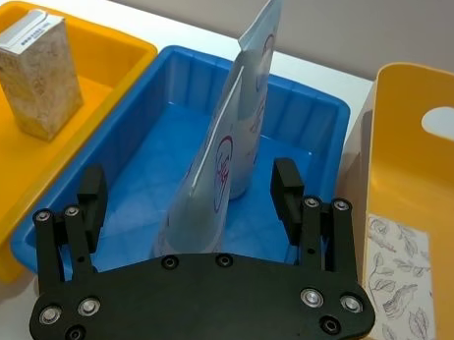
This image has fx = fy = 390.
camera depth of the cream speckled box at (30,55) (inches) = 11.7
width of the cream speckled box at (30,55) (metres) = 0.066
